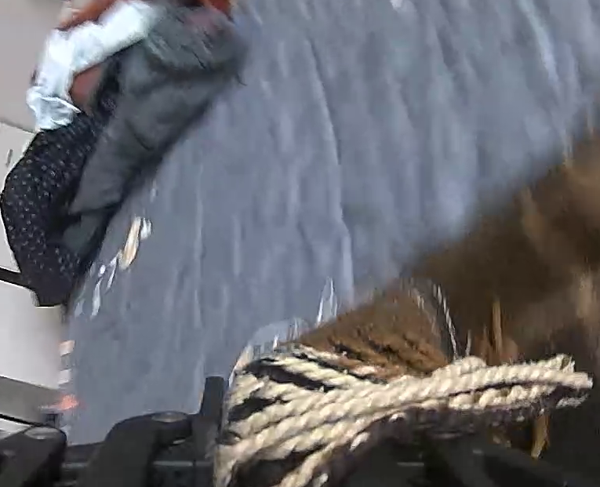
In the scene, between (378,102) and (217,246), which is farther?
(217,246)

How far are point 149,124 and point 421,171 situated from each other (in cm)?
41.0

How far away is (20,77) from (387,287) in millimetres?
2353

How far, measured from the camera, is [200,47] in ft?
1.89

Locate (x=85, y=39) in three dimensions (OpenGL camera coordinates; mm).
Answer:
(-296, 290, -749)

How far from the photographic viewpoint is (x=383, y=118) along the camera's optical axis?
1.197ft

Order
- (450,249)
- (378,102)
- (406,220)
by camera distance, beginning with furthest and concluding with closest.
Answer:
(378,102)
(406,220)
(450,249)

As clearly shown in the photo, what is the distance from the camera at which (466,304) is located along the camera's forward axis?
0.803 ft

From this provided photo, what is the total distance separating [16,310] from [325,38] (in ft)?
6.44

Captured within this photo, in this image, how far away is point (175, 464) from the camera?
0.09m

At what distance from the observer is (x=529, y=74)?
27.3 cm

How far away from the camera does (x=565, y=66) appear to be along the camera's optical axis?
25.3 centimetres

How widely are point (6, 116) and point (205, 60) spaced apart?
2.19 meters

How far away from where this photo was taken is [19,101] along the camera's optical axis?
90.20 inches

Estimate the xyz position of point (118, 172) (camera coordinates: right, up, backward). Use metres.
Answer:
(-0.237, 0.095, -0.736)

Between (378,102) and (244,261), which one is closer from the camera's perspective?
(378,102)

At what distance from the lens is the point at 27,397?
78.38 inches

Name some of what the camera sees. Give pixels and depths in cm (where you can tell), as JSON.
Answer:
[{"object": "pale fringe cords", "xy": [406, 393]}, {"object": "bed", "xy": [445, 56], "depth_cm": 33.1}]
